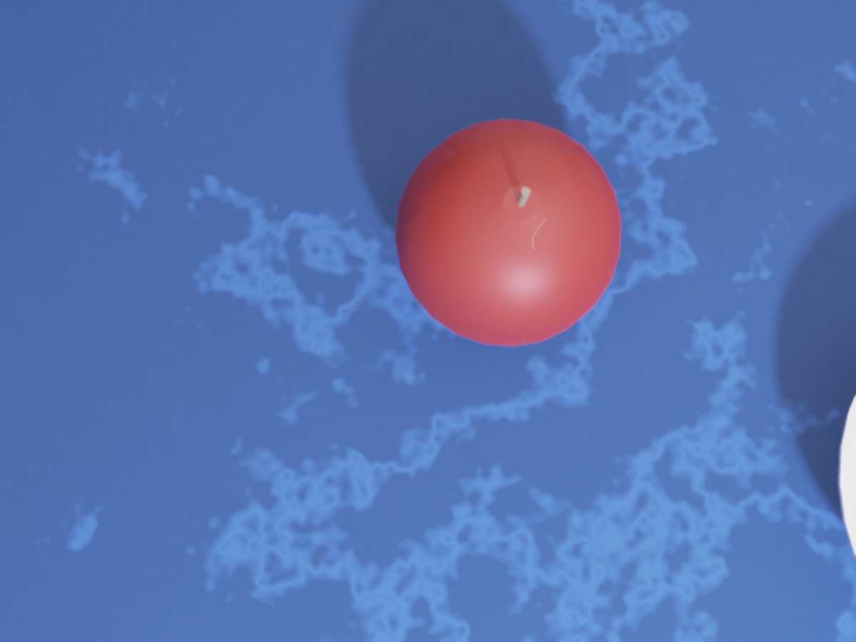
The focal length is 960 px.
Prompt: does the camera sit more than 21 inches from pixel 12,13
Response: no

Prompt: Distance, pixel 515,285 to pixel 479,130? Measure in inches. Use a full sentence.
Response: The actual distance between pixel 515,285 and pixel 479,130 is close to 2.0 inches.

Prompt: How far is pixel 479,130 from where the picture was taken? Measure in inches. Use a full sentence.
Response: As far as I can tell, pixel 479,130 is 11.7 inches from the camera.

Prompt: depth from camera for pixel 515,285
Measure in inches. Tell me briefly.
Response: From the lens, pixel 515,285 is about 11.1 inches away.

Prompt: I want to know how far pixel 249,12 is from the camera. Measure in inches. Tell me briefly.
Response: Pixel 249,12 sits 14.2 inches from the camera.

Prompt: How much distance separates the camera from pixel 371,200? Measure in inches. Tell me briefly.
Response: Looking through the camera, pixel 371,200 is about 13.8 inches away.

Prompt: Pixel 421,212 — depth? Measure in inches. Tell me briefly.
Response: The camera sees pixel 421,212 at a depth of 11.5 inches.

